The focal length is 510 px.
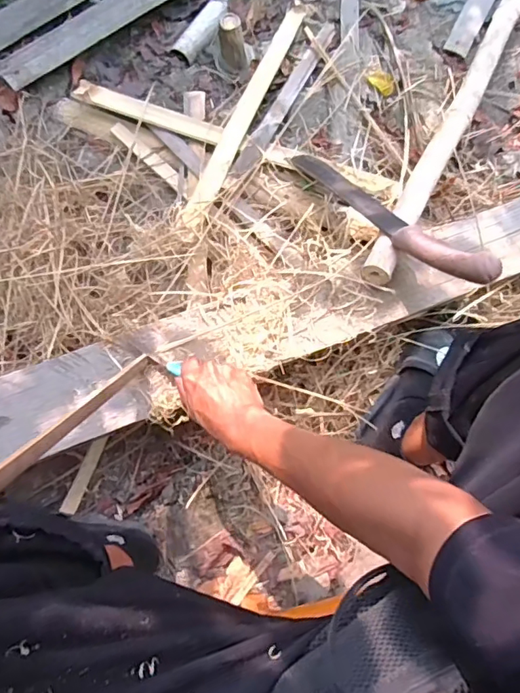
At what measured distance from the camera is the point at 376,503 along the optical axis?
37.6cm

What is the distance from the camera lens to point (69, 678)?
33.0cm

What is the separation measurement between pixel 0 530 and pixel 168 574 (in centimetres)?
29.8

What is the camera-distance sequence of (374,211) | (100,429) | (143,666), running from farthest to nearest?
(374,211) > (100,429) > (143,666)

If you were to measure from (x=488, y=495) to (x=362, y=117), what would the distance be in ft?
2.259

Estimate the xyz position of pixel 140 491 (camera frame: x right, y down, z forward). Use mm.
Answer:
(-174, 208, 754)

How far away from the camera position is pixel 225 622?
42.5 centimetres

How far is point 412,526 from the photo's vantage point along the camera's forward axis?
0.344 metres

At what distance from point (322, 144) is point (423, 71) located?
24.7cm

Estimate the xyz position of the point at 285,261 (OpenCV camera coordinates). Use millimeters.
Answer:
(39, -132, 783)

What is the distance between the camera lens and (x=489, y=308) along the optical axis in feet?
2.420

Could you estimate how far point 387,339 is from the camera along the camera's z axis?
74.1 cm

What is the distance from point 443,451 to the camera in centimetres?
57.7

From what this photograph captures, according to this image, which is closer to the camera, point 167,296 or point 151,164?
point 167,296

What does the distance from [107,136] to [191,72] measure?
0.206m

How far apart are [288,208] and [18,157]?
1.434ft

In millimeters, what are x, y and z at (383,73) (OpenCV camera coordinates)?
(220, -488, 889)

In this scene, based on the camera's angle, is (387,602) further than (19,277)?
No

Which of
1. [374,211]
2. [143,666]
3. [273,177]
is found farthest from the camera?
[273,177]

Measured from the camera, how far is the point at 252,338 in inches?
25.51

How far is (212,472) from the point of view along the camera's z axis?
73.9 centimetres

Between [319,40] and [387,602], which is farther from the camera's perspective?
[319,40]

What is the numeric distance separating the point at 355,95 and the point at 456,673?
85.5cm
